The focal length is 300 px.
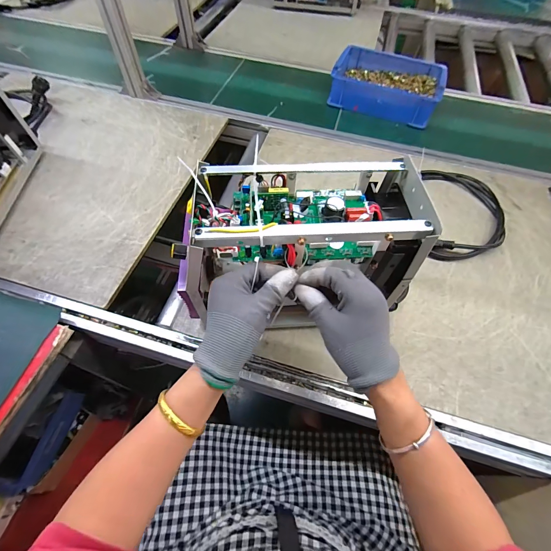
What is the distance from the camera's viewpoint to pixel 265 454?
59.0 cm

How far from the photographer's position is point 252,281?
0.336 m

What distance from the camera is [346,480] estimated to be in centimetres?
54.3

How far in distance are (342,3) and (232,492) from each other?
1715 mm

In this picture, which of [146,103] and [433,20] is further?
[433,20]

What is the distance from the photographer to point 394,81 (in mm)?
855

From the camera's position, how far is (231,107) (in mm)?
834

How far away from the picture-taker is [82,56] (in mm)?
1331

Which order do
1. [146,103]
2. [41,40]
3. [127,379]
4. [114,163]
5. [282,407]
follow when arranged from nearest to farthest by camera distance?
[127,379]
[114,163]
[146,103]
[282,407]
[41,40]

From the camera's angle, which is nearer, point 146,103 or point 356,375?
point 356,375

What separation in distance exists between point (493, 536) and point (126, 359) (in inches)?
24.82

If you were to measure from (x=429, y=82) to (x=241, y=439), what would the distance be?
40.84 inches

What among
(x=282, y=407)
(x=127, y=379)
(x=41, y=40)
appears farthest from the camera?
(x=41, y=40)

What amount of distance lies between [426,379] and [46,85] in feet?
3.638

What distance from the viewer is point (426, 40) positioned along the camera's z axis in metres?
1.156

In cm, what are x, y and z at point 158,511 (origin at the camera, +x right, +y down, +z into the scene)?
(-18.8, 37.8, 47.4)

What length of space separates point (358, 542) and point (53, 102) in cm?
117.9

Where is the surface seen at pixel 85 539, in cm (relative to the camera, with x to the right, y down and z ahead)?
(-16.3, 22.7, 25.4)

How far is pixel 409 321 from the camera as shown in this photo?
20.55 inches

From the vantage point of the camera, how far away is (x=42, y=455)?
61.7 centimetres

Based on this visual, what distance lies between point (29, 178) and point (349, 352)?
30.64 inches

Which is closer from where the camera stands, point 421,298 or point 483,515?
point 483,515

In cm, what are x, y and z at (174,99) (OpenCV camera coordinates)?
(-29.1, -50.8, 85.2)
